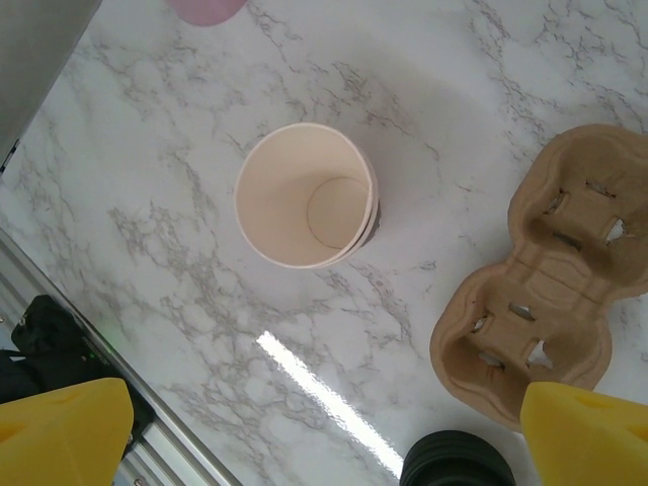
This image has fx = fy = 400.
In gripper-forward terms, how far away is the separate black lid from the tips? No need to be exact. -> 5 inches
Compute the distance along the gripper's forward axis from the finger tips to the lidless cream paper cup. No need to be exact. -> 10 inches
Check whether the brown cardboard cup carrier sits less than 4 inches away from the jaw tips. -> no
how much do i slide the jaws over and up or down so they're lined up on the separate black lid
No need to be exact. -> right 4 inches, then down 8 inches
